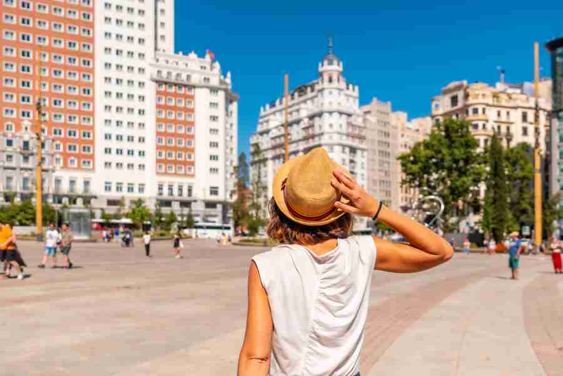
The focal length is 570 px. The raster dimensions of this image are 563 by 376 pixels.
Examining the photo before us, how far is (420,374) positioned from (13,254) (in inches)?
560

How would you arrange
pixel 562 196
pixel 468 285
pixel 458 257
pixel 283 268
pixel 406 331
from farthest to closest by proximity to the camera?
pixel 562 196
pixel 458 257
pixel 468 285
pixel 406 331
pixel 283 268

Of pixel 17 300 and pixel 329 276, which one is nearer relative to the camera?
pixel 329 276

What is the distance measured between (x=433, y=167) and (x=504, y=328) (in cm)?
4798

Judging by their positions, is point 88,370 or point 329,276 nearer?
point 329,276

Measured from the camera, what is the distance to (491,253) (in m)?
42.5

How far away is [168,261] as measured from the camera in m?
28.2

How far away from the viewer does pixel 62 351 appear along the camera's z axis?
7.08 metres

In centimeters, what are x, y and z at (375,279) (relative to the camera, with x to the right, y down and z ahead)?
(313, 304, 1898)

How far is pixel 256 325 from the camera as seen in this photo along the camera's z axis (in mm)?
2152

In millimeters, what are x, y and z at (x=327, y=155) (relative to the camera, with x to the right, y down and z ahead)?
(183, -128, 2264)

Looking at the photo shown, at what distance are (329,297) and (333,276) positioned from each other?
89 millimetres

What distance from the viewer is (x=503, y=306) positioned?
1207 centimetres

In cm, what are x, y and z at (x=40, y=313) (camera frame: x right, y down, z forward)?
(-428, 223, 1008)

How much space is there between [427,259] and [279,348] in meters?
0.77

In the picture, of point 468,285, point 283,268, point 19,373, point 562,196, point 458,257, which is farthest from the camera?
point 562,196

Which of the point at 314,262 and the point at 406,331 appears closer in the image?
the point at 314,262

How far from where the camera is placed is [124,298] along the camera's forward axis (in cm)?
1234

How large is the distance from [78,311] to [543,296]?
1097cm

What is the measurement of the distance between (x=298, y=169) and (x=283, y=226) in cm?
28

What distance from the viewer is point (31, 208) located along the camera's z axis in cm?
7638

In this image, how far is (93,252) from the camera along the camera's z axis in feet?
118

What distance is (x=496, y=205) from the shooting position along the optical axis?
50438mm
